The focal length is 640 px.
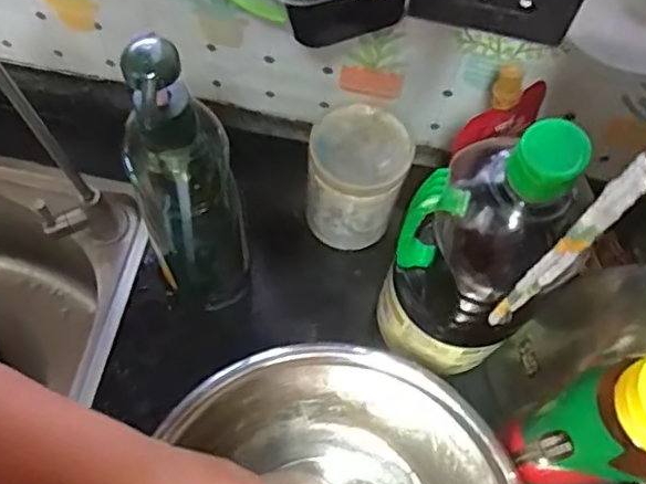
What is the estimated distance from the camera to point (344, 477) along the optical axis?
0.527m

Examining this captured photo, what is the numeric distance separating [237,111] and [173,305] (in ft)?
0.631

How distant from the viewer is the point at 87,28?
55.4 centimetres

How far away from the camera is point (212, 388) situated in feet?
1.467

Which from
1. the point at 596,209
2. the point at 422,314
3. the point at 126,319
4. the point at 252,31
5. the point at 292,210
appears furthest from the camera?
the point at 292,210

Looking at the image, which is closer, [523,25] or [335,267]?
[523,25]

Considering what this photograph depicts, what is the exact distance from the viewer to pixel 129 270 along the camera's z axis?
58.7cm

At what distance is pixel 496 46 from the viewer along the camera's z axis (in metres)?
0.486

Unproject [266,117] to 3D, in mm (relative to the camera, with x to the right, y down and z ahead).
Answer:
(-54, -117, 612)

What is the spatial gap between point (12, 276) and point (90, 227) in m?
0.248

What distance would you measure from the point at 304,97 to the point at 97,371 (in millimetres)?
304

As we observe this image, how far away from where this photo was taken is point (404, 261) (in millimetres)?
469

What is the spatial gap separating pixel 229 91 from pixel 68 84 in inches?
6.46

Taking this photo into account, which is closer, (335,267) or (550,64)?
(550,64)

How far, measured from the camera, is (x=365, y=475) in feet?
1.727

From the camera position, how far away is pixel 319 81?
0.553 metres

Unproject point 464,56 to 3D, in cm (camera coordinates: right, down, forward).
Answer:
(10.6, -14.0, 50.1)

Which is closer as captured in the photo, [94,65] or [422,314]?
[422,314]

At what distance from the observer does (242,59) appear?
0.552 metres

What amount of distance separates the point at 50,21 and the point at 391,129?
30.7 centimetres

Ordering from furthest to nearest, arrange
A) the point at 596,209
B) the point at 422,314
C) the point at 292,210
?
the point at 292,210, the point at 422,314, the point at 596,209

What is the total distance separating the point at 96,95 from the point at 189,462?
1.312ft

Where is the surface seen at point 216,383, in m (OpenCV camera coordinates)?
(-0.075, 0.100, 0.448)
